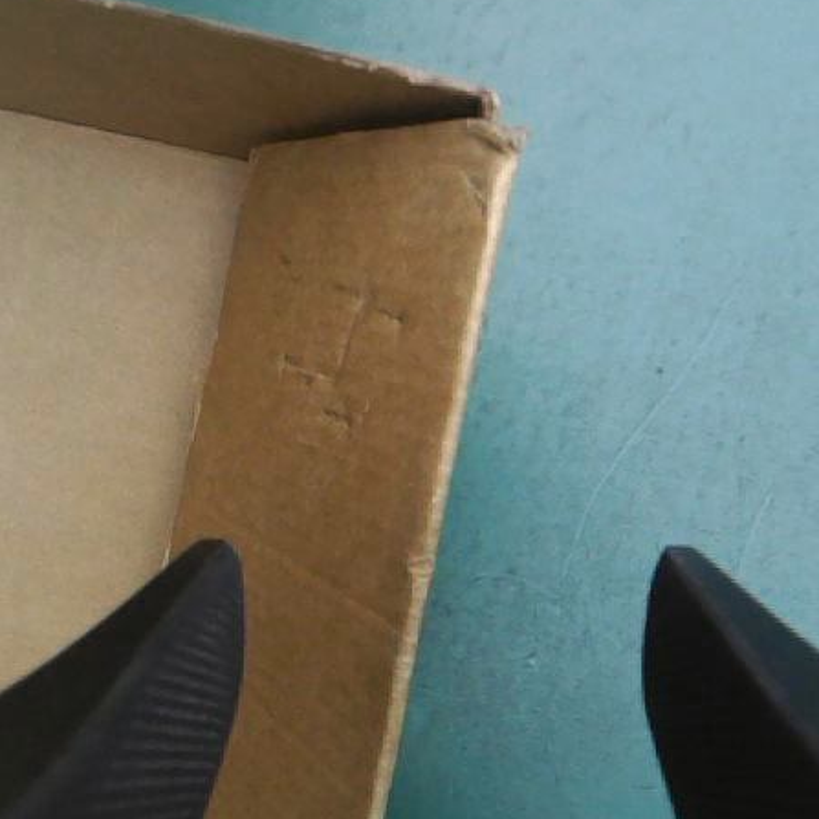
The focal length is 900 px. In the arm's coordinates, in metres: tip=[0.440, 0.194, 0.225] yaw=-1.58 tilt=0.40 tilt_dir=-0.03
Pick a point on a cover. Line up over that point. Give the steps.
Cover: at (343, 339)
Going straight down, the gripper lands at: (440, 565)
Error right in the image ≈ -0.019 m
Error up in the image ≈ 0.040 m
Image right, in the arm's axes = (cos(yaw), sin(yaw)) = (cos(-1.58), sin(-1.58)) = (-0.009, -1.000)
Image up, in the arm's axes = (-sin(yaw), cos(yaw)) = (1.000, -0.009)
Move = error right × image right + error up × image up = -0.019 × (-0.009, -1.000) + 0.040 × (1.000, -0.009) = (0.040, 0.019) m
Goal = tip + move = (0.440, 0.194) + (0.040, 0.019) = (0.480, 0.213) m
Length of the move = √(0.040² + 0.019²) = 0.044 m
Already lined up (within 0.02 m)? 0.044 ≥ 0.02, so no
